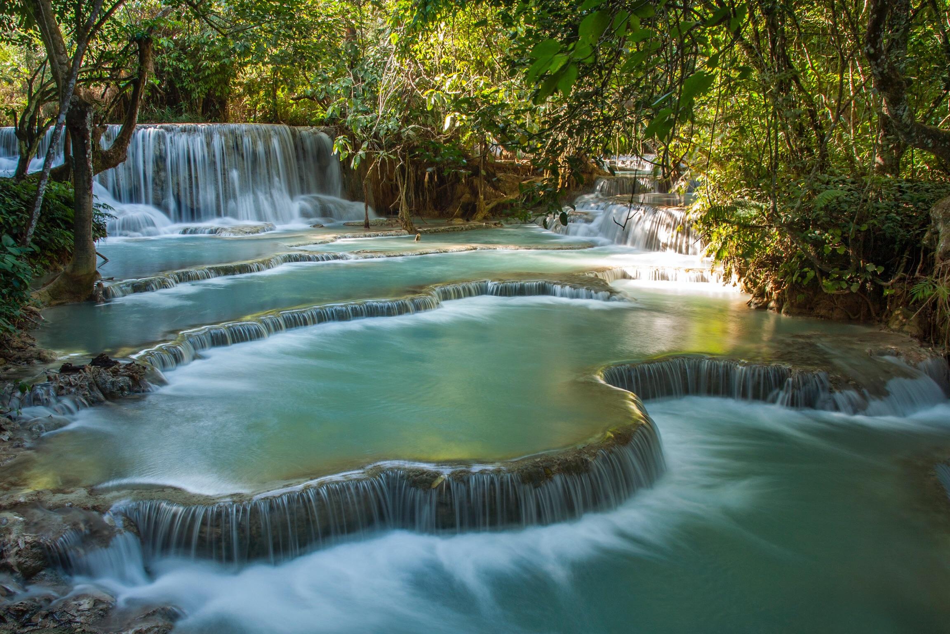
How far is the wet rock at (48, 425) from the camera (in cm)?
533.6
